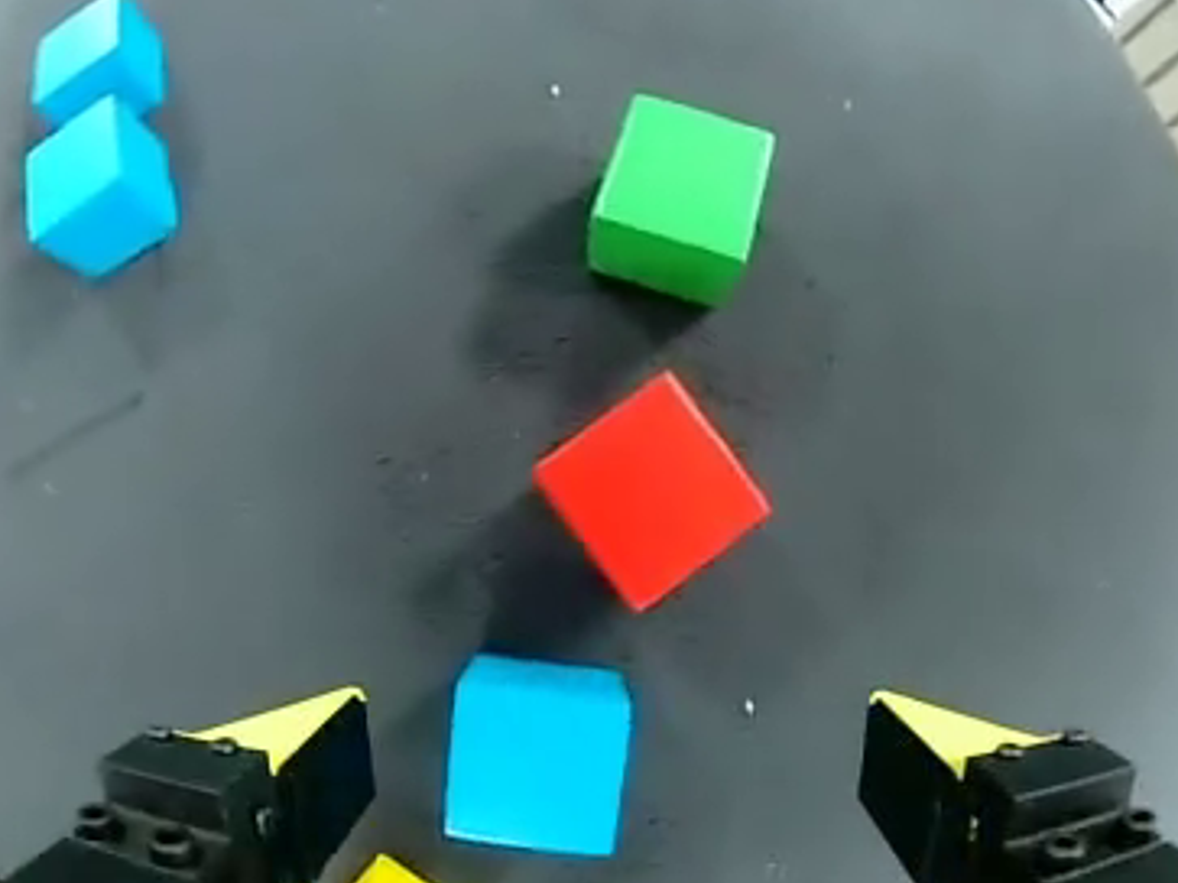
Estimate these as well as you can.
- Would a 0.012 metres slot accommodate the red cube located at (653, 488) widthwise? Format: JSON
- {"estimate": false}
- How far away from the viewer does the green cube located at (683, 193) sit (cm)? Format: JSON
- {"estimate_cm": 12.0}
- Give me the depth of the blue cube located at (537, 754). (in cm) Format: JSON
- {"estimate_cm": 10.7}
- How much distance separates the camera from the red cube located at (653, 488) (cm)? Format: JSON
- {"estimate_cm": 11.3}
